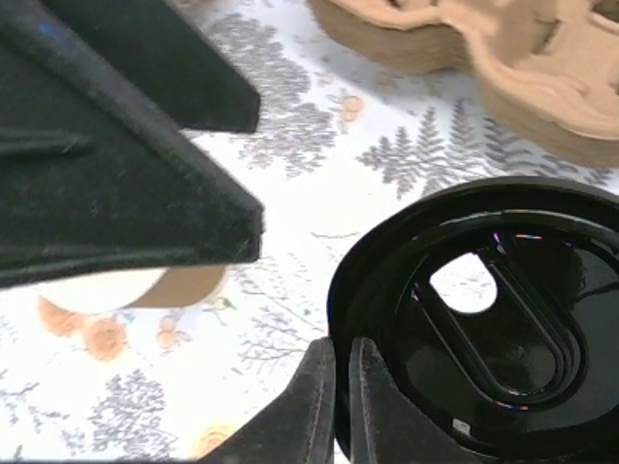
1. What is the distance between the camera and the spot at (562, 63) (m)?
Its depth is about 0.313 m.
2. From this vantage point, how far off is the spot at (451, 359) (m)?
0.148 m or so.
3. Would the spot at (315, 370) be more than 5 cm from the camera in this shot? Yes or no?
yes
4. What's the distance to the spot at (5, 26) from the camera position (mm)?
Around 95 mm.
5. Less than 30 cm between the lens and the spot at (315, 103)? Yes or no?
no
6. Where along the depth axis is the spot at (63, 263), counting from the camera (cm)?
Its depth is about 11.4 cm.
